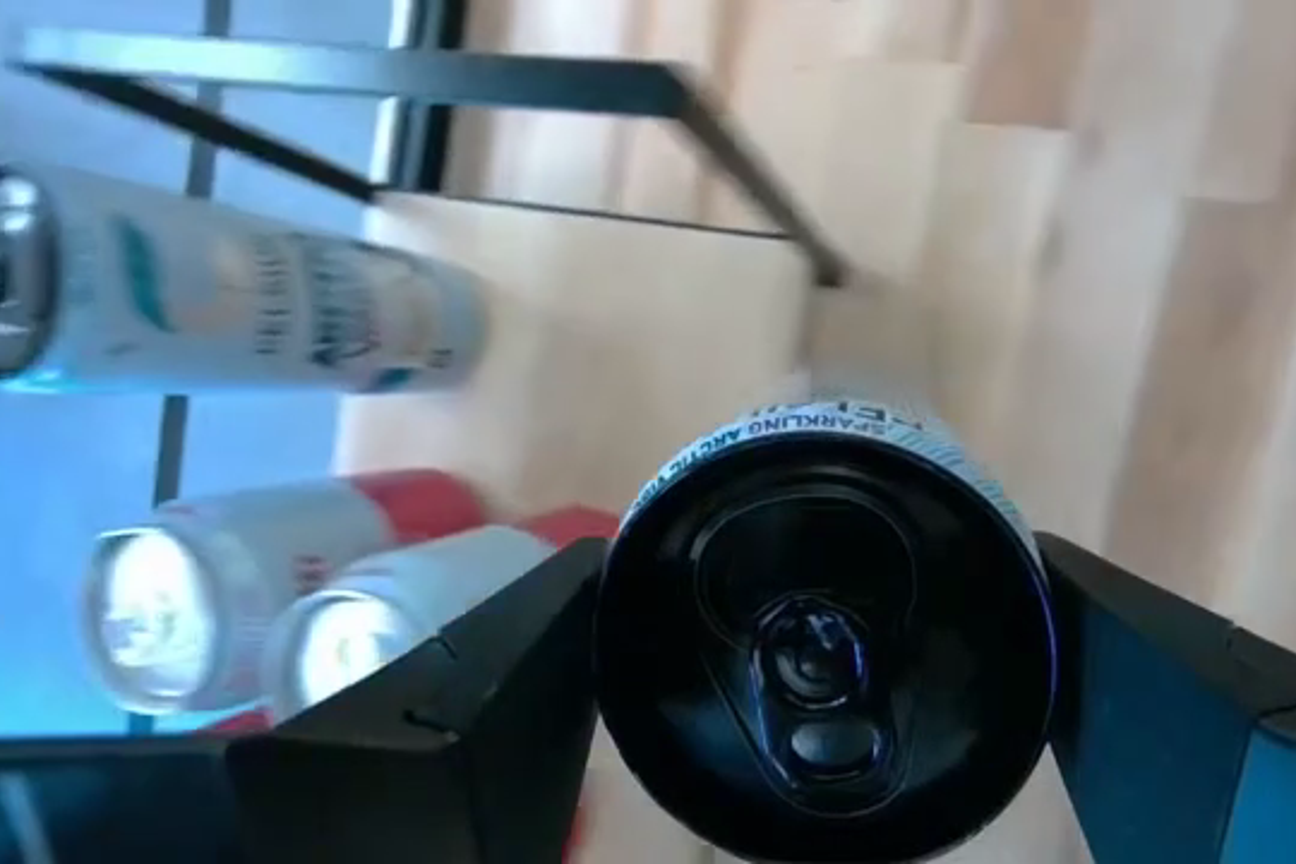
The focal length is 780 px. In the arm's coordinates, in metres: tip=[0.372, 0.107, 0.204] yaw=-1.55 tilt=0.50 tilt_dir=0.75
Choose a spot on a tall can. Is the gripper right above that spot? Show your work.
Tall can: at (145, 289)
Spot straight below the gripper: (811, 574)
Gap right in the picture ≈ -0.174 m
Gap up in the picture ≈ 0.058 m
Picture right, in the arm's axes = (cos(yaw), sin(yaw)) = (cos(-1.55), sin(-1.55)) = (0.021, -1.000)
Picture up, in the arm's axes = (-sin(yaw), cos(yaw)) = (1.000, 0.021)
Move = gap right × picture right + gap up × picture up = -0.174 × (0.021, -1.000) + 0.058 × (1.000, 0.021) = (0.054, 0.175) m
Target = tip + move = (0.372, 0.107) + (0.054, 0.175) = (0.426, 0.282) m
Distance to move = √(0.054² + 0.175²) = 0.183 m
Lined up (within 0.02 m)? 0.183 ≥ 0.02, so no
